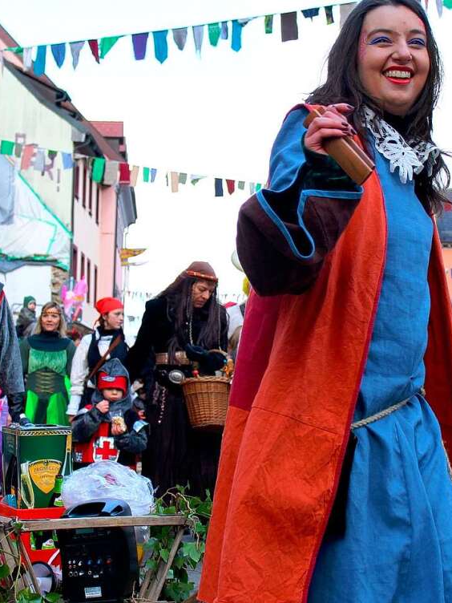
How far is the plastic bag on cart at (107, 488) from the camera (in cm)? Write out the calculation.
Edge pixels: (62, 483), (154, 491)
Real span ≈ 37.0 cm
Span in the image = sqrt((154 - 62)^2 + (491 - 483)^2) = 92 px
Focal length ≈ 1180 px
Depth = focal length * real span / span in the image = 1180 * 37.0 / 92 = 474.6 cm
